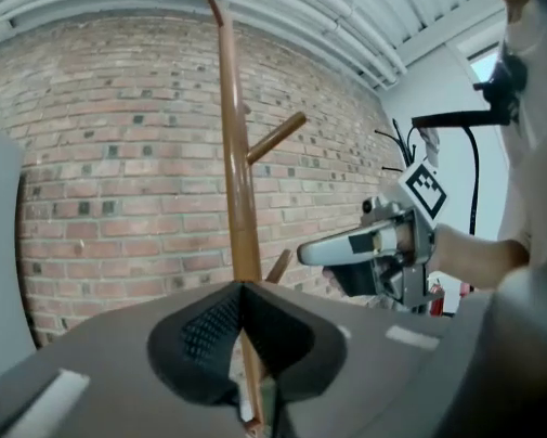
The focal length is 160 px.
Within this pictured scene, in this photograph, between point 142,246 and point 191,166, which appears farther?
point 191,166

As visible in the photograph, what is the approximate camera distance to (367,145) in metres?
1.083

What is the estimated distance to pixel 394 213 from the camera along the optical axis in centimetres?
16.0

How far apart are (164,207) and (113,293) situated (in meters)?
0.296

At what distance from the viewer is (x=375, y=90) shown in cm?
159.0

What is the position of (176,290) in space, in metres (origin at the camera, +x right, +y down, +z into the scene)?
(-0.274, 0.215, 0.406)

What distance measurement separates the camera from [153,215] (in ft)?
1.267

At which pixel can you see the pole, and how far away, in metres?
[235,144], 0.179 metres

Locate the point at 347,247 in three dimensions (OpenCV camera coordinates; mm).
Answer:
(73, 29, 160)

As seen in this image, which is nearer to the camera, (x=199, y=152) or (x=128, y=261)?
(x=128, y=261)

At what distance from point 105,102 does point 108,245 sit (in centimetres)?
48.9

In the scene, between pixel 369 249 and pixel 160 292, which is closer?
pixel 369 249

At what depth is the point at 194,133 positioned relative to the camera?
0.459 m

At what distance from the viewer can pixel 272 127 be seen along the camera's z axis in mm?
631

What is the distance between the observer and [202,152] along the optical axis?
1.547ft

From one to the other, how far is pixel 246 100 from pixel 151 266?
71.2cm

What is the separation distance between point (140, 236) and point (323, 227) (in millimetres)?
694

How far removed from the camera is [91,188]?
28.4 cm
